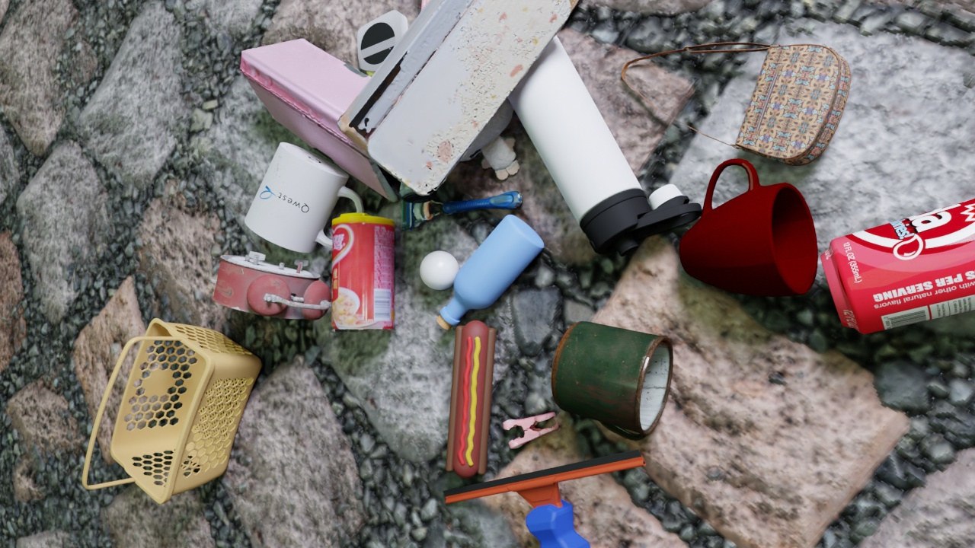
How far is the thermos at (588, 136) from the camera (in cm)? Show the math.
Edge pixels: (544, 49), (691, 223)
True size parallel to the image plane ≈ 20.8 cm
Size in the image = √((691 - 544)² + (223 - 49)²) = 228 px
Focal length ≈ 700 px
Depth = focal length · true size / size in the image = 700 · 20.8 / 228 = 63.9 cm
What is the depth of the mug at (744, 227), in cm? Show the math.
Edge pixels: (679, 243), (817, 243)
True size parallel to the image plane ≈ 11.0 cm
Size in the image = 817 - 679 = 138 px
Depth = focal length · true size / size in the image = 700 · 11.0 / 138 = 55.8 cm
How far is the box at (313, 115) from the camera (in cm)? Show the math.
Edge pixels: (242, 52), (397, 199)
True size parallel to the image plane ≈ 24.3 cm
Size in the image = √((397 - 242)² + (199 - 52)²) = 214 px
Depth = focal length · true size / size in the image = 700 · 24.3 / 214 = 79.5 cm
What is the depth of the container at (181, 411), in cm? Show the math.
Edge pixels: (212, 329), (153, 500)
True size parallel to the image plane ≈ 21.0 cm
Size in the image = √((212 - 153)² + (500 - 329)²) = 181 px
Depth = focal length · true size / size in the image = 700 · 21.0 / 181 = 81.2 cm
